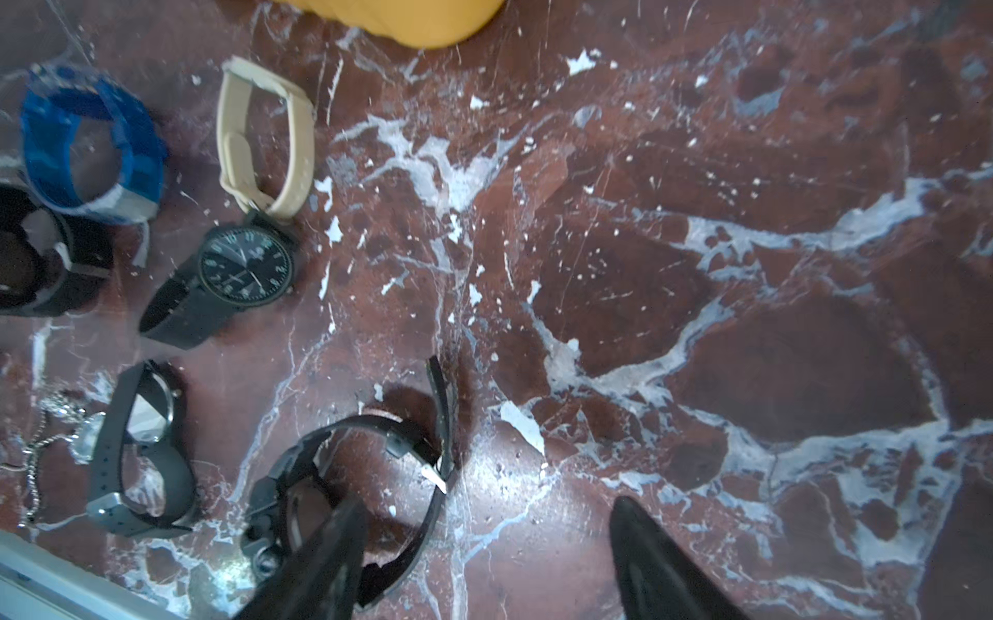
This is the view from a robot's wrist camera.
With the camera's leftward direction counted as positive, is the sideways correction the gripper needs to line up with the cream watch located at [243, 74] positive or negative?
Answer:
positive
Want the blue watch located at [70, 93] farther from the image centre? Push it from which side, right or left?
Answer:
right
To get the cream watch located at [243, 74] out of the picture by the shortest sideways route, do I slide it right or left?
Answer:
left
Gripper yanks the blue watch located at [70, 93] sideways, camera view: which way does it go, right or left?
Answer:
right
Would a rightward sideways sweep of the gripper, in the camera's view, be the direction that could clip the black-strapped watch located at [236, 276]?
Answer:
no
